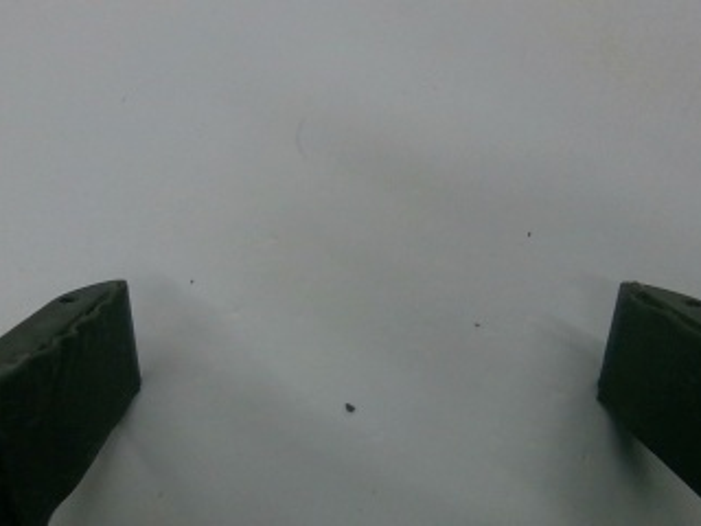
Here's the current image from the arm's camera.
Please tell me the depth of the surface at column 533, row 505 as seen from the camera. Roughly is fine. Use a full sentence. The distance from the camera to the surface at column 533, row 505 is 0.11 metres.
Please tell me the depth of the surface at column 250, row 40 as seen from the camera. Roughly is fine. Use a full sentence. The distance from the camera to the surface at column 250, row 40 is 0.15 metres.
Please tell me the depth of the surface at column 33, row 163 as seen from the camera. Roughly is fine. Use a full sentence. The distance from the camera to the surface at column 33, row 163 is 0.13 metres.
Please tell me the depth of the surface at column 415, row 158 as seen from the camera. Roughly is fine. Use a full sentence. The distance from the camera to the surface at column 415, row 158 is 0.13 metres.
